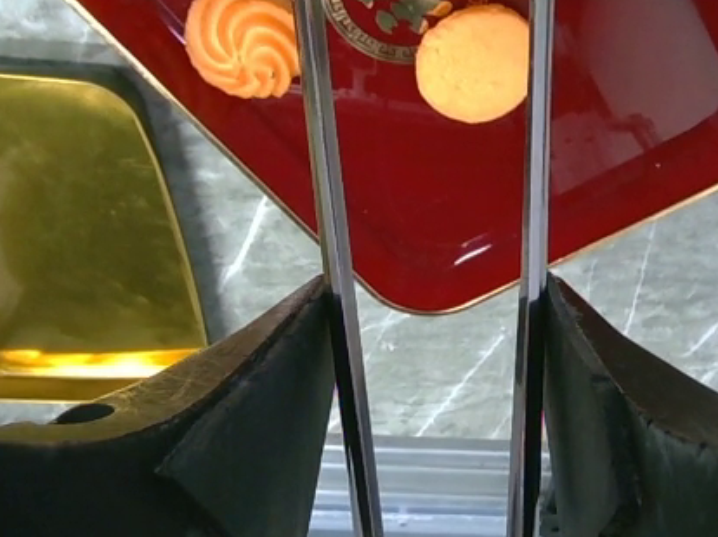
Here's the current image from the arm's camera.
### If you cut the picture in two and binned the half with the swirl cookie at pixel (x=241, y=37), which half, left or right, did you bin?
left

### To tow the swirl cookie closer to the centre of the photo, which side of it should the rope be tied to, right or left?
right

